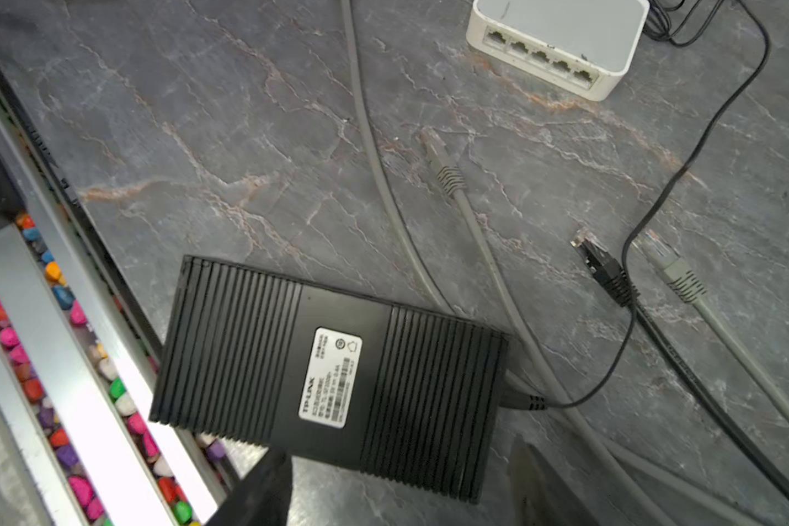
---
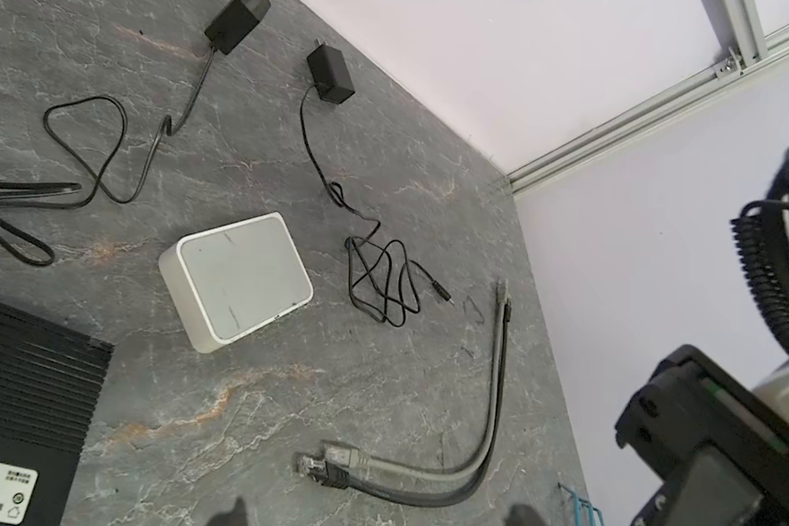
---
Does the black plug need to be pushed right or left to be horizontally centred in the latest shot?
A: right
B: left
A
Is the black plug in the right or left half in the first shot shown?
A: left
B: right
B
